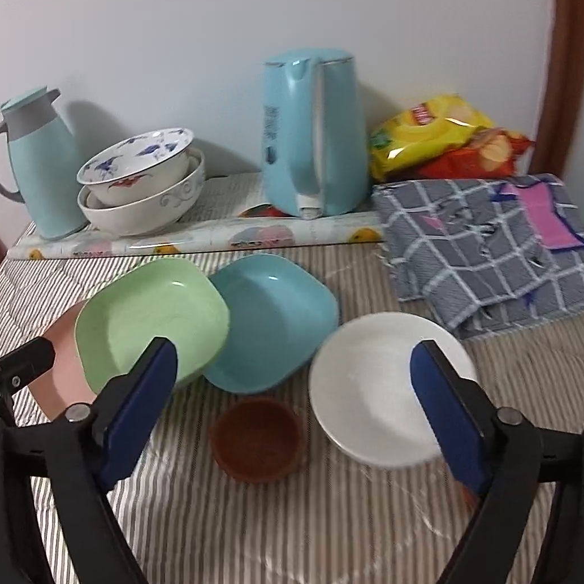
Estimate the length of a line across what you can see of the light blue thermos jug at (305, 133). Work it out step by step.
True span: about 12.6 cm
Edge pixels: (263, 136), (365, 131)
Span in pixels = sqrt((365 - 263)^2 + (136 - 131)^2) = 102 px
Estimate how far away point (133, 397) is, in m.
0.081
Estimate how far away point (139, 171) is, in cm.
38.3
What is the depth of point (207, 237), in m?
0.418
